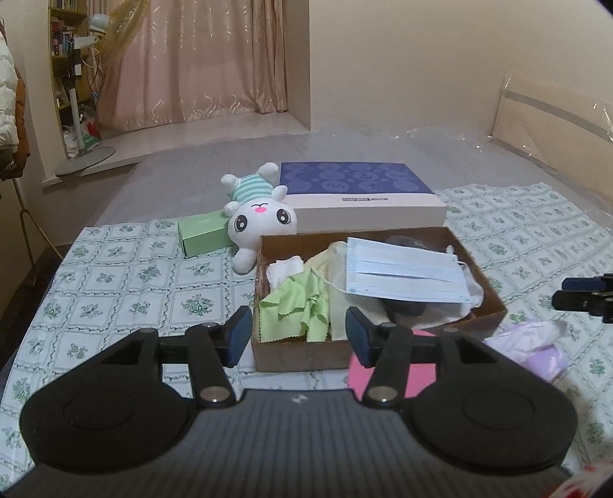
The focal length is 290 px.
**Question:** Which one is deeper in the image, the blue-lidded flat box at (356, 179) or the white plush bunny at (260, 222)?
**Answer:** The blue-lidded flat box.

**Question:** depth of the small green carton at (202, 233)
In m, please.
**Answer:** Approx. 0.510 m.

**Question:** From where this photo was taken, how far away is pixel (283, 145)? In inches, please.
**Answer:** Approx. 41.8 in.

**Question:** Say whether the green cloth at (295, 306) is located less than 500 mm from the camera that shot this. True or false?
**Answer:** True.

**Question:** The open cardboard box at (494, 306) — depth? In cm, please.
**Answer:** Approx. 32.8 cm.

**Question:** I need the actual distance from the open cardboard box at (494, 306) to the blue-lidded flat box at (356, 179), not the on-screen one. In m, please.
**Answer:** Approx. 0.429 m.

